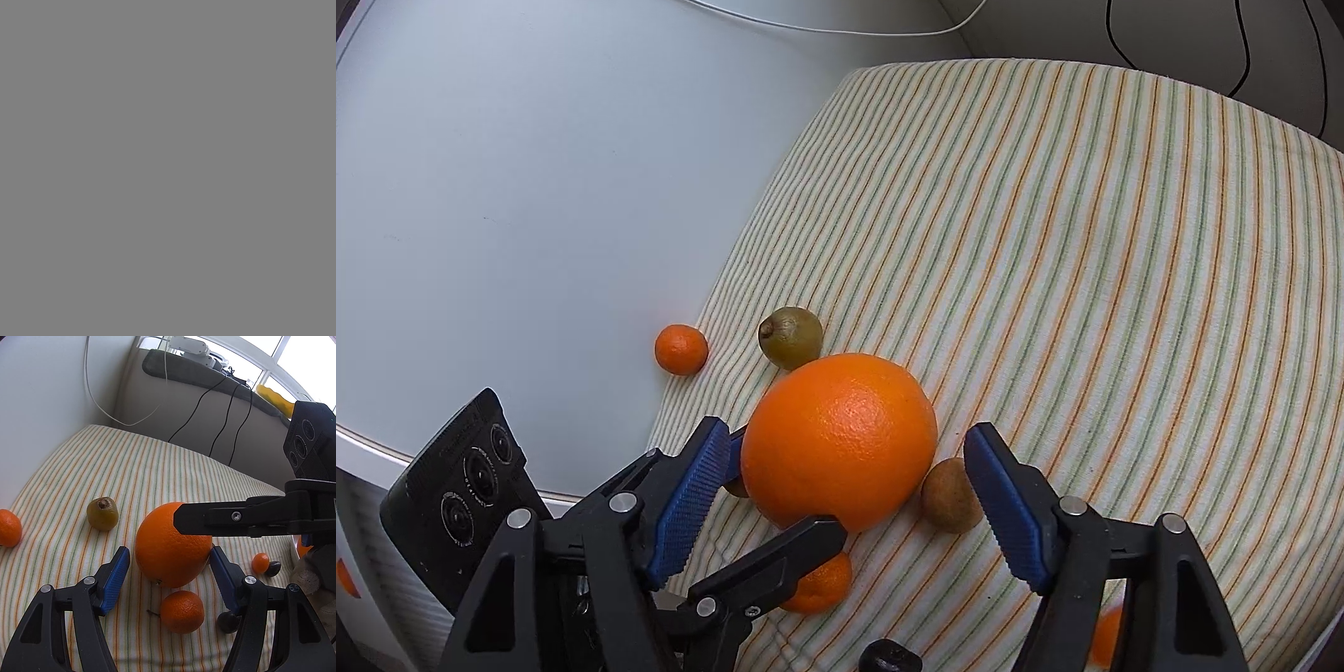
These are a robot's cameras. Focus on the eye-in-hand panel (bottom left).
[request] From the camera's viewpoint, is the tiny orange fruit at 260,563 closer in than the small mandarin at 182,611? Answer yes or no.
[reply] No.
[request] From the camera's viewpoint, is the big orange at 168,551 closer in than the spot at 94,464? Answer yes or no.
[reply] Yes.
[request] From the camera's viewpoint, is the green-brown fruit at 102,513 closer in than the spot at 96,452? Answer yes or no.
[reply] Yes.
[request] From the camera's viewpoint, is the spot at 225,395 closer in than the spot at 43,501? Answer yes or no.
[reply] No.
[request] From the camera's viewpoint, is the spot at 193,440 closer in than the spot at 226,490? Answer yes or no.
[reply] No.
